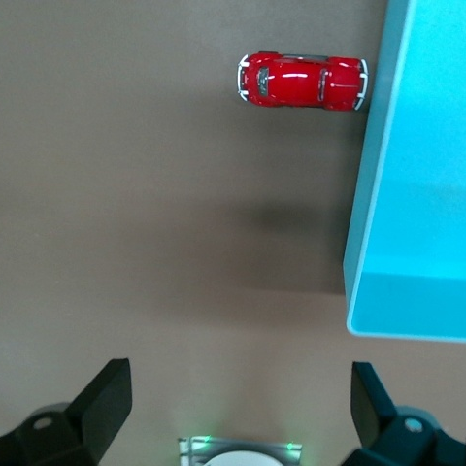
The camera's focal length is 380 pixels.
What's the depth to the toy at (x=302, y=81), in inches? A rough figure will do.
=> Roughly 13 inches from the viewpoint.
